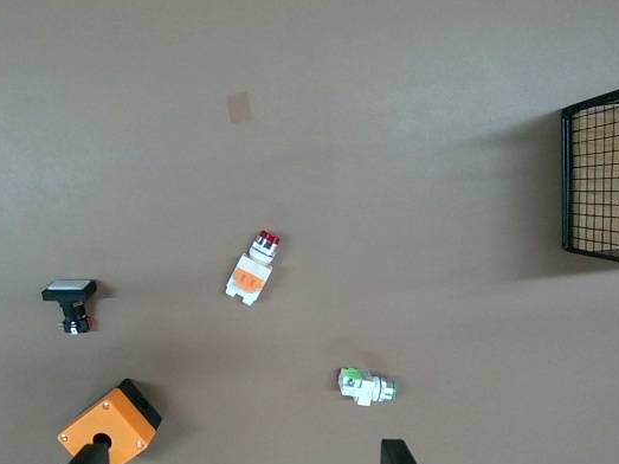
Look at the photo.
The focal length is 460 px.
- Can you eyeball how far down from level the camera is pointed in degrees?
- 84°.
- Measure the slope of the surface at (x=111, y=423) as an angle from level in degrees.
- 4°.
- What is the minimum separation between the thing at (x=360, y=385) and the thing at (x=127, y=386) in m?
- 0.22 meters.
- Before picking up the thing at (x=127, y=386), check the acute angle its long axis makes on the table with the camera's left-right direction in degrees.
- 51°.
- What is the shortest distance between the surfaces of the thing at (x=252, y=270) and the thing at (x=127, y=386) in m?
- 0.17 meters.
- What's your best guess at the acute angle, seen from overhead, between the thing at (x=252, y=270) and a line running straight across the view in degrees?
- 62°.
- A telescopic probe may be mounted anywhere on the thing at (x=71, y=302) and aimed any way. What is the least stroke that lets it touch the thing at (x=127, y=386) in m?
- 0.07 meters.
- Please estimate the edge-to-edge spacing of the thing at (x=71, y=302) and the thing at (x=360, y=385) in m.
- 0.30 meters.
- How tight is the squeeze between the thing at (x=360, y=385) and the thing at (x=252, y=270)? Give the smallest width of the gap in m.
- 0.13 meters.
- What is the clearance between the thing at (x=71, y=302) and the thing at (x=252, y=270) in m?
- 0.15 meters.
